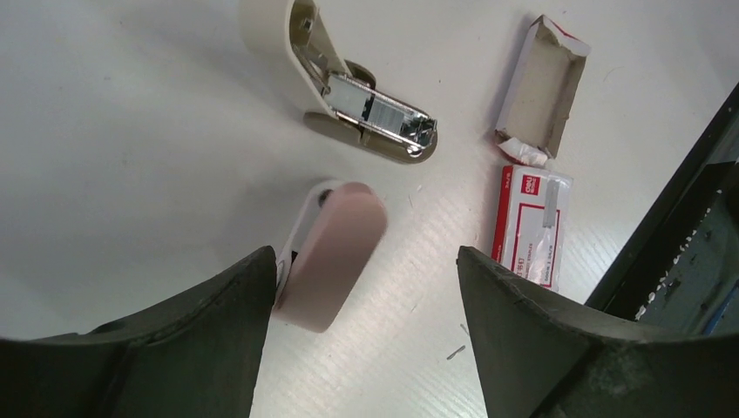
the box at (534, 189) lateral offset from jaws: Right 8.8 cm
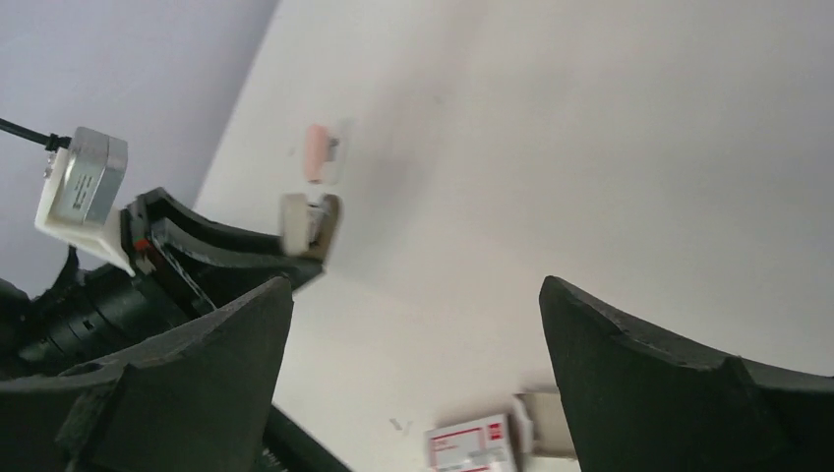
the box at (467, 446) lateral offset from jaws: Right 3.4 cm
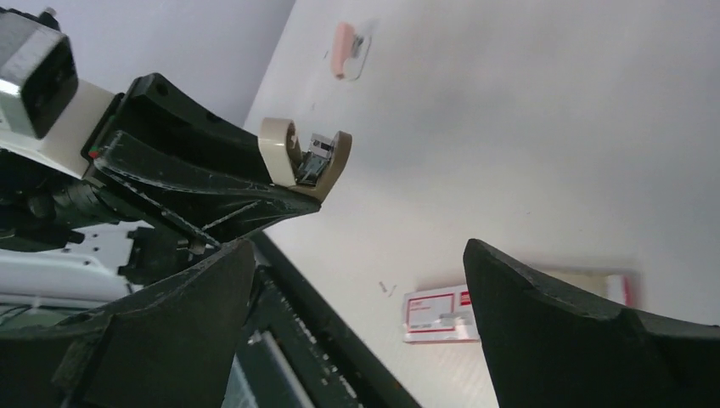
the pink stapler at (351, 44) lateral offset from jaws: Left 1.1 cm
